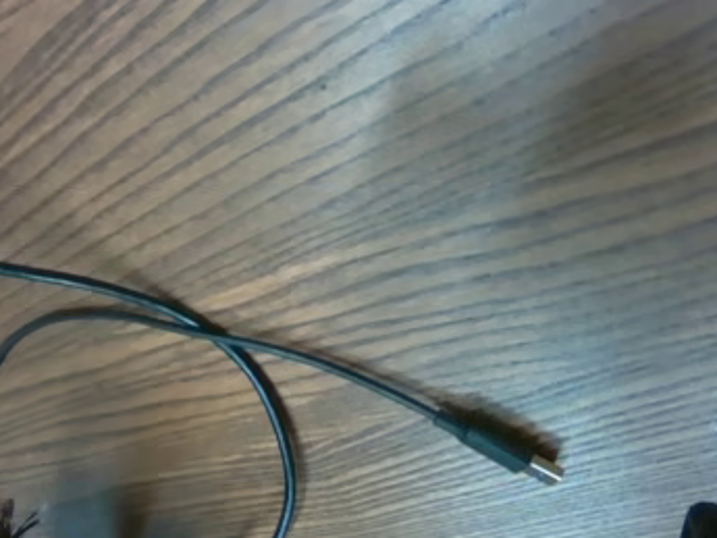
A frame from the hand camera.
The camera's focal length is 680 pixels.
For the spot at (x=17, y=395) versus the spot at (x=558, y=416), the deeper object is the spot at (x=17, y=395).
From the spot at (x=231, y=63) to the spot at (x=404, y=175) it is 6.9 cm.
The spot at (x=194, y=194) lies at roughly 24.9 cm from the camera.
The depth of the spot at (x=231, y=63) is 22.6 cm.
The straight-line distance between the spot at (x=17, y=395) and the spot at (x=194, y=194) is 14.9 cm.
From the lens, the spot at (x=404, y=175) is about 22.5 cm away.
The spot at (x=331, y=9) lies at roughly 21.2 cm from the camera.
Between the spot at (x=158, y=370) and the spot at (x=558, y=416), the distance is 16.3 cm.
